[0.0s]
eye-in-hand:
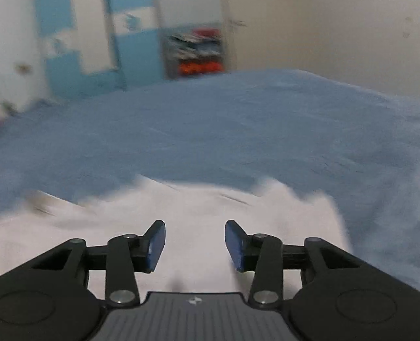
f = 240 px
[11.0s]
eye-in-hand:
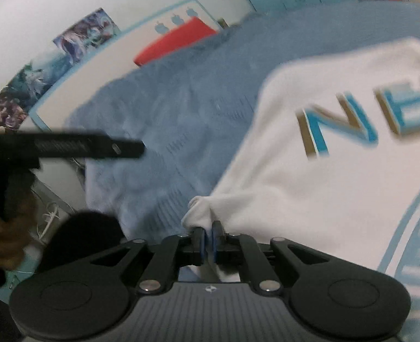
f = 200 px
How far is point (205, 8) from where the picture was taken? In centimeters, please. 147.8 cm.
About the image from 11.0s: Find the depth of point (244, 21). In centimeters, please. 126.8 cm.
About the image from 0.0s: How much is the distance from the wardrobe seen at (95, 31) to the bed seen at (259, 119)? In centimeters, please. 203.1 cm.
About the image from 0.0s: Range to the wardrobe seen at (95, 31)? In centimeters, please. 173.1 cm.
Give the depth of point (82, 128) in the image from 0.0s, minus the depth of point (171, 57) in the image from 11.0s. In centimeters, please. -44.6 cm.
